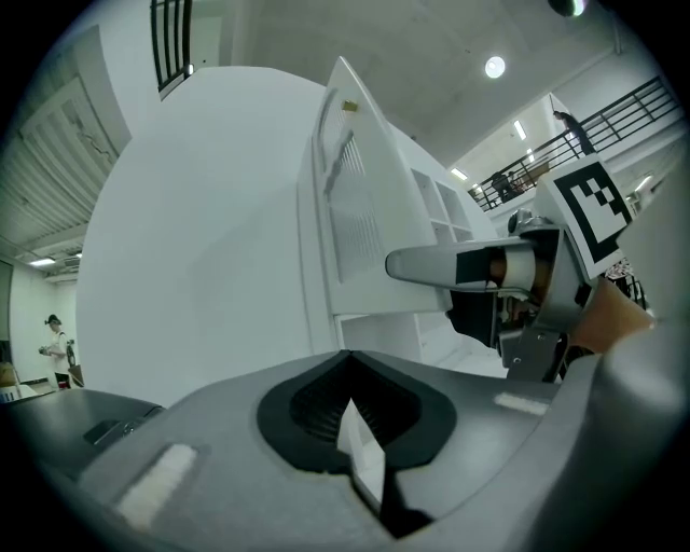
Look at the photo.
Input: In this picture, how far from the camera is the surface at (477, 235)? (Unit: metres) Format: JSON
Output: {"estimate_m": 1.419}
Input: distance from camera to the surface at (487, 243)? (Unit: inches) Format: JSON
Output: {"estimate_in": 3.1}
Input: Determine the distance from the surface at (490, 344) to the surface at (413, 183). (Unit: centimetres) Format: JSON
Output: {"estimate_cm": 16.7}
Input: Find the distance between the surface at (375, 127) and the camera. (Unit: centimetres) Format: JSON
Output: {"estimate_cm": 15.8}
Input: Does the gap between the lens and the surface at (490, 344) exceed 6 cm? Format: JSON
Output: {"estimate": true}
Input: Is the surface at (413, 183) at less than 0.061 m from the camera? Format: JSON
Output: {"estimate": false}
